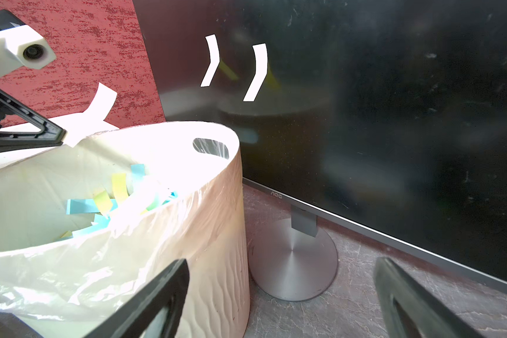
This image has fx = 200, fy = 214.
Operator: Is 0.82 meters more than the distance from the fingertips to the sticky note @ (117,177)? Answer yes or no.
Robot: yes
